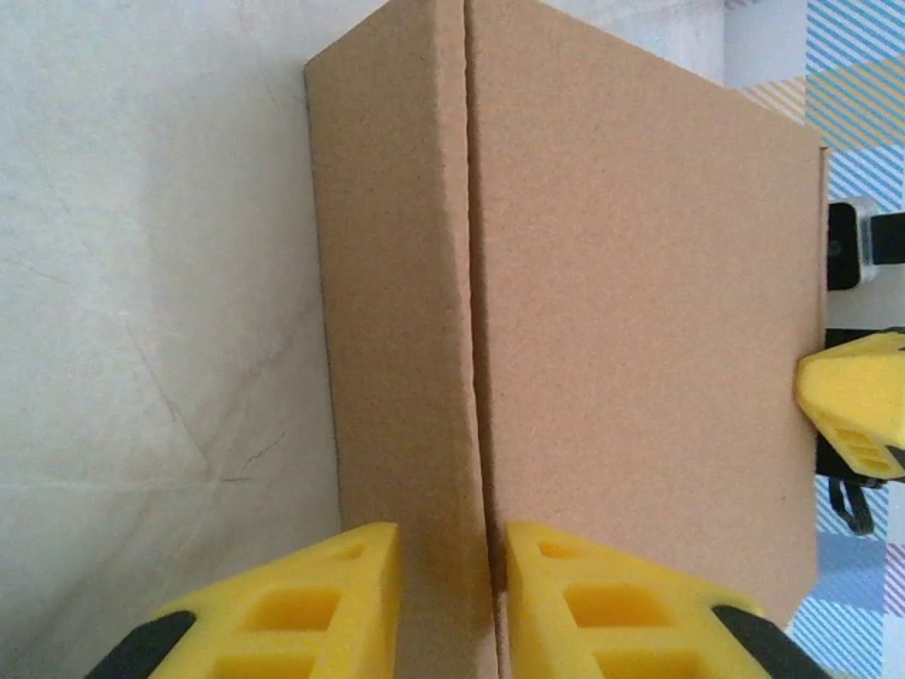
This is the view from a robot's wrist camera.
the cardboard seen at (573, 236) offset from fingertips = Right: 2.2 centimetres, then up: 4.6 centimetres, then forward: 2.8 centimetres
